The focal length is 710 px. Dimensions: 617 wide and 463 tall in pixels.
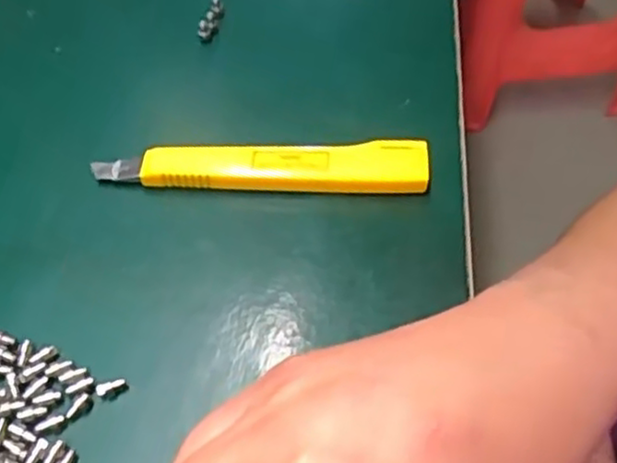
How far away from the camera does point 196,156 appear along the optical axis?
0.938 feet

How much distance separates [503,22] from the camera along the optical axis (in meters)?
1.15

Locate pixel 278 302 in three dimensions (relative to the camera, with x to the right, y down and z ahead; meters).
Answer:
(-0.011, 0.026, 0.257)

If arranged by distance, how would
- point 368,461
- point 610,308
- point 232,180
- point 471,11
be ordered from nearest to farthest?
point 368,461 < point 610,308 < point 232,180 < point 471,11

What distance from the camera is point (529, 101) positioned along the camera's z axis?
1280mm

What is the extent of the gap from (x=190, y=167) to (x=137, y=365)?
0.270ft

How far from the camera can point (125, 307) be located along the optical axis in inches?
10.36

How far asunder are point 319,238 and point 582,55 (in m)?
1.09

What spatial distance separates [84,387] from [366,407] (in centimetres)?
11.3

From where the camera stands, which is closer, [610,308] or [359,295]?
[610,308]

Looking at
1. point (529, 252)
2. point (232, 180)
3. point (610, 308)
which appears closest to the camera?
point (610, 308)

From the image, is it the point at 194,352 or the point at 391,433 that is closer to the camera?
the point at 391,433

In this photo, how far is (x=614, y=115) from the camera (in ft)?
4.29

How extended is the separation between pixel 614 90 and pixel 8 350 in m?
1.24

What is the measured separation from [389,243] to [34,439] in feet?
0.47

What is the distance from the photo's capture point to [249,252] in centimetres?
27.2

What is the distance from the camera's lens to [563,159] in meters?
1.35

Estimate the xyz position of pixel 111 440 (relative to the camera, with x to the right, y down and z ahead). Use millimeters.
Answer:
(-66, 70, 236)

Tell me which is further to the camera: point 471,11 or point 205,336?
point 471,11

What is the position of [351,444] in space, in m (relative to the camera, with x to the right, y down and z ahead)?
(0.010, 0.049, 0.164)

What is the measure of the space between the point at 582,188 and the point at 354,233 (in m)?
1.21

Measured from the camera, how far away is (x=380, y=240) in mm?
276

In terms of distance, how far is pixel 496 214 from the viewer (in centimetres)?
139.6
